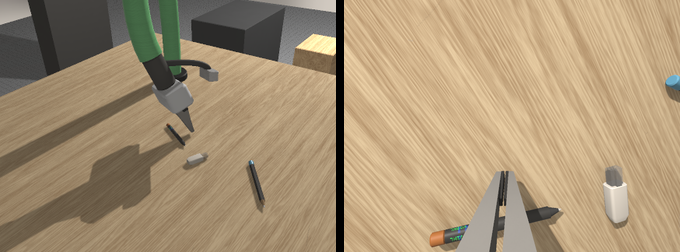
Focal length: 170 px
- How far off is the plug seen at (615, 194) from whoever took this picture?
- The camera is 144 millimetres from the plug seen at (615, 194).
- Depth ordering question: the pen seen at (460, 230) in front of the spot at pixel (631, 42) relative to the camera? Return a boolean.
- True
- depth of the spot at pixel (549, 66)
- Maybe 132 millimetres.
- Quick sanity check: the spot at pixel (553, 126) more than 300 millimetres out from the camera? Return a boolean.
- False
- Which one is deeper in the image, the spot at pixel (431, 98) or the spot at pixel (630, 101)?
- The spot at pixel (630, 101) lies farther out.
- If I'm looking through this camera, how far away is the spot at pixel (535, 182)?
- The camera is 140 millimetres from the spot at pixel (535, 182).
